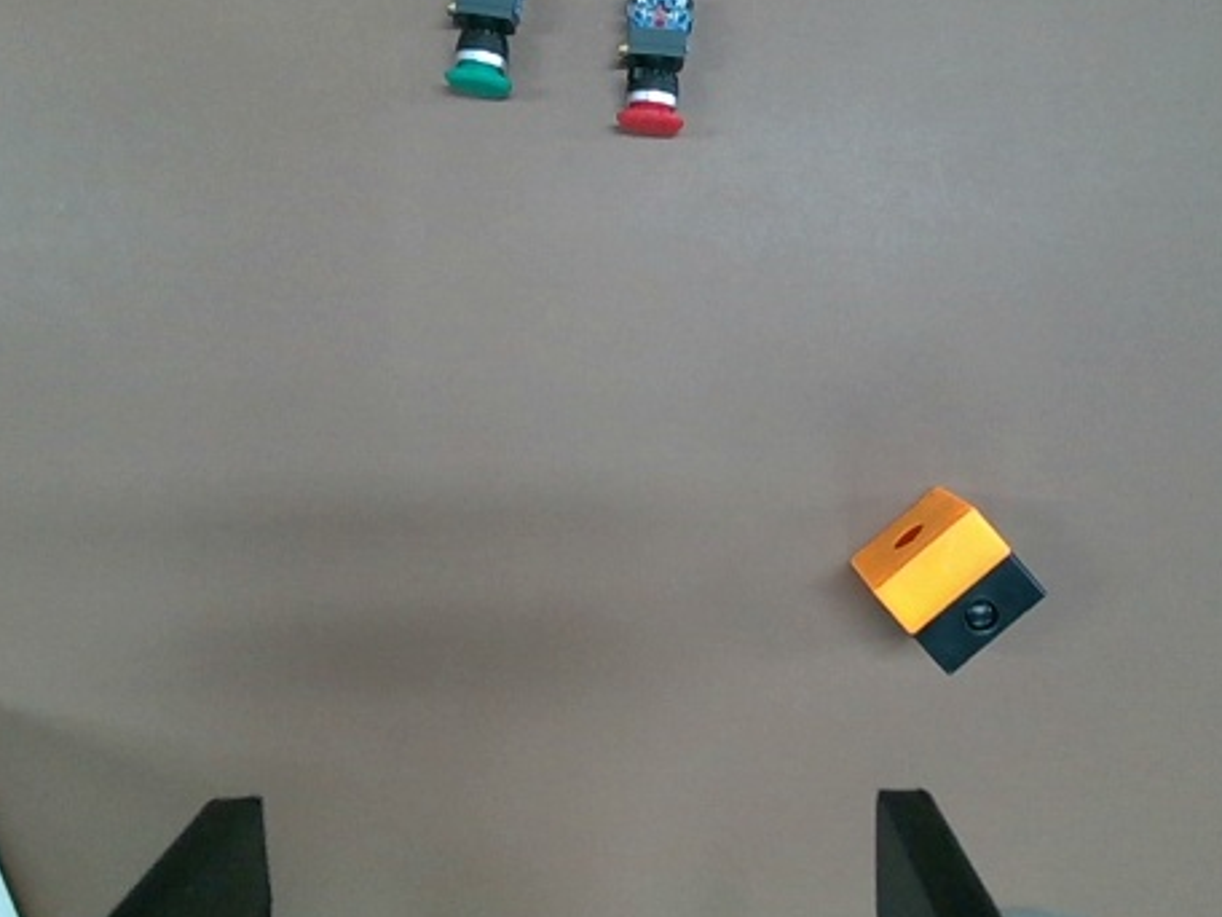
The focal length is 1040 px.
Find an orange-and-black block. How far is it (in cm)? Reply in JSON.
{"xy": [941, 569], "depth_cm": 56.9}
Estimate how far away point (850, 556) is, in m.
0.646
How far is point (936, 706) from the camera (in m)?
0.658
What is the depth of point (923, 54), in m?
0.609
